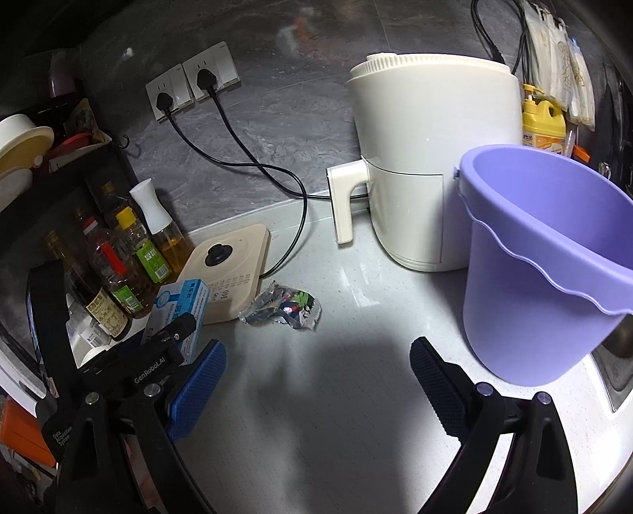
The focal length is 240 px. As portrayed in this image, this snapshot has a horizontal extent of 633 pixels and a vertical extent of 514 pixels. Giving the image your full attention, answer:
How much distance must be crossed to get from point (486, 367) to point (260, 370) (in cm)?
24.0

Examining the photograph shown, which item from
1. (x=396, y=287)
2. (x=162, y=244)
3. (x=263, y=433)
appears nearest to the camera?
(x=263, y=433)

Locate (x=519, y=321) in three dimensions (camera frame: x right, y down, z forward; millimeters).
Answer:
(133, 33, 116)

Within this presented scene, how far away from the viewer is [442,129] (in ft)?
0.559

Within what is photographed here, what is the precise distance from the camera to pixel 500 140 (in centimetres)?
16.5

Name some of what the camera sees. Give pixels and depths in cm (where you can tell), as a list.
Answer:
- wrapper (283, 307): 25.7 cm
- cream air fryer (431, 158): 19.3 cm
- purple bucket (534, 277)

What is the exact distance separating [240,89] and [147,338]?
399mm

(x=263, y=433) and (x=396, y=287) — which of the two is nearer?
(x=263, y=433)

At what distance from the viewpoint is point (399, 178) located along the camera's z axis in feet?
0.748

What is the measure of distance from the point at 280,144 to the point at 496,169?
0.348 meters

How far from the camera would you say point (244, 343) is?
11.33 inches

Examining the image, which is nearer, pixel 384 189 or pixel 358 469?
pixel 358 469

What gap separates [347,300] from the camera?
0.301 meters

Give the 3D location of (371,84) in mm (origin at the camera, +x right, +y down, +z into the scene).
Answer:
(52, -176, 174)

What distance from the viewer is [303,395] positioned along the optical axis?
0.219m

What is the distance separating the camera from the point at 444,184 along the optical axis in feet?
0.669

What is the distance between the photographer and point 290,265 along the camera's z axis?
0.387m
